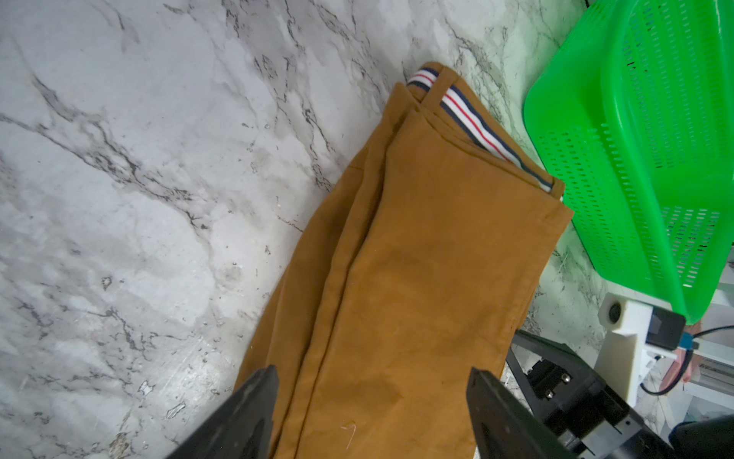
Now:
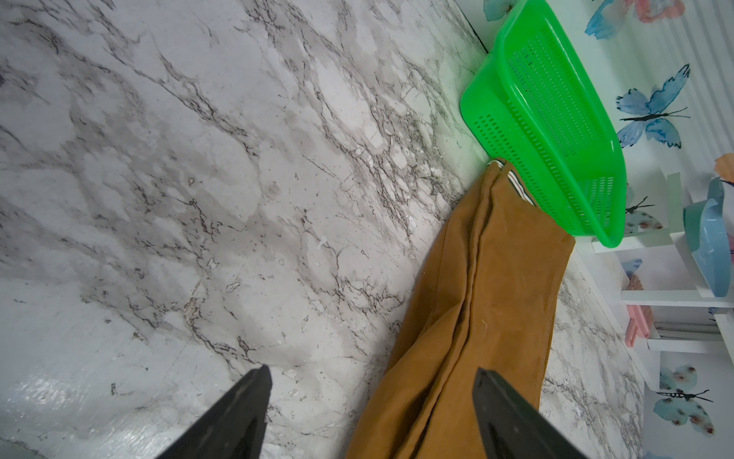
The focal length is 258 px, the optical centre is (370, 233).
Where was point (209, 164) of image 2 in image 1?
[133, 252]
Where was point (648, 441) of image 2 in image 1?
out of view
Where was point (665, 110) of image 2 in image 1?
out of view
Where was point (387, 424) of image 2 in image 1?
out of view
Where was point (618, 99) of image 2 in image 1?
out of view
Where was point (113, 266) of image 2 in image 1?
[2, 415]
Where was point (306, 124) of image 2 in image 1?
[286, 166]
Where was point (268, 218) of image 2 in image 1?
[225, 315]
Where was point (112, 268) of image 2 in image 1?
[1, 418]
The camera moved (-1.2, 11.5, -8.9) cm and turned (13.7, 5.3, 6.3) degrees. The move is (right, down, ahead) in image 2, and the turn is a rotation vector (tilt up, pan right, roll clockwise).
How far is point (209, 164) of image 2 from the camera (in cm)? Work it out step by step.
Match in image 1: (133, 252)
Lens distortion: small
Without the rotation = (133, 252) rotated by (-13.7, -5.3, -6.3) degrees = (75, 354)
Disparity in y = 354 - 164 = 190 px
Pixels from centre = 354 - 233 = 121 px
Depth = (focal length * move down - pixels from centre * move ahead) / disparity = (258 * 11.5 - 121 * (-8.9)) / 190 = (2967 - (-1076.9)) / 190 = 4043.9 / 190 = 21.3 cm
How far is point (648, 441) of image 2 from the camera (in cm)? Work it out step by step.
Match in image 1: out of view, so can't triangulate
Estimated depth: about 59.5 cm
